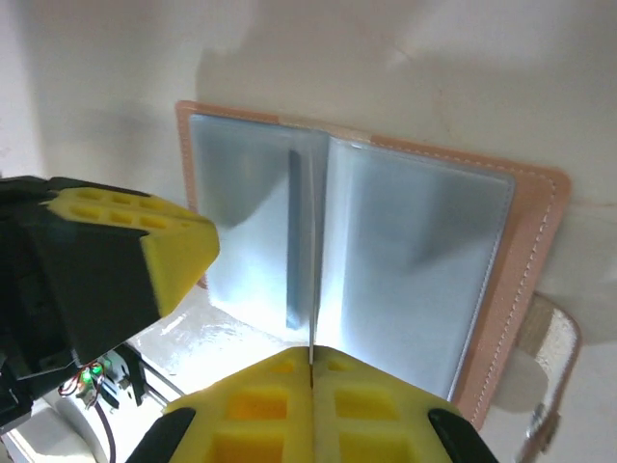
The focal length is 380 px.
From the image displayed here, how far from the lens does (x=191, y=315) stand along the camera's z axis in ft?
0.825

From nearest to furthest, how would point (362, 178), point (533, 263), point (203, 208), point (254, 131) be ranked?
point (533, 263)
point (362, 178)
point (254, 131)
point (203, 208)

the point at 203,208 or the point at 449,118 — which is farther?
the point at 203,208

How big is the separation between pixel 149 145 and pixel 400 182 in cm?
15.2

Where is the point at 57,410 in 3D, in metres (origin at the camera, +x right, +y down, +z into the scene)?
(-0.410, 0.294, 0.617)

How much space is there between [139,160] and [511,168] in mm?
198

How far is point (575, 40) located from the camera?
91mm

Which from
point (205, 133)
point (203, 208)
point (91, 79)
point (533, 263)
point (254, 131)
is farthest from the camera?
point (91, 79)

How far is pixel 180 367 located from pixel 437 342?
223 mm

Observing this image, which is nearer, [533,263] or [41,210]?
[533,263]

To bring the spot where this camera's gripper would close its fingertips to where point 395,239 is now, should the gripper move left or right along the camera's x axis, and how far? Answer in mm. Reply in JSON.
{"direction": "right", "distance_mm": 29}

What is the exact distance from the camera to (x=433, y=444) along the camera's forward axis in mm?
54

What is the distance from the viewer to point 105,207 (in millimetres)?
147

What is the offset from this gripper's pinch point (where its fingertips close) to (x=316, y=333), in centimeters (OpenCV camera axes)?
(0.3, 1.2, 7.7)

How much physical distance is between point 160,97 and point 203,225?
0.078 metres

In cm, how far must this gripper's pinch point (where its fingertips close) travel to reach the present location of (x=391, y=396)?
2.9

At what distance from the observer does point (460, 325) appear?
0.410ft

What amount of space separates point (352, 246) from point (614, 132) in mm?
81

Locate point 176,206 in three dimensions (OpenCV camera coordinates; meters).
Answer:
(-0.060, -0.011, 0.174)

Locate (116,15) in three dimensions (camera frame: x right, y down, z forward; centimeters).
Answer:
(-9.6, -10.9, 19.0)

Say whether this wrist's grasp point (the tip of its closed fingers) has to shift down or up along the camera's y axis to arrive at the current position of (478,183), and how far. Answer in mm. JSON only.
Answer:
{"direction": "up", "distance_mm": 47}

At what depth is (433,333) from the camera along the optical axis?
0.433 feet

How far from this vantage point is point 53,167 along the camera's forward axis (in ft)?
0.991

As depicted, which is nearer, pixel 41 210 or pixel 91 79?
pixel 41 210

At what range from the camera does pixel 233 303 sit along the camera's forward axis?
0.212m

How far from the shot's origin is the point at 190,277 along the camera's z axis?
15.4 centimetres

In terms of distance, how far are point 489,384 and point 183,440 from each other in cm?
11.0
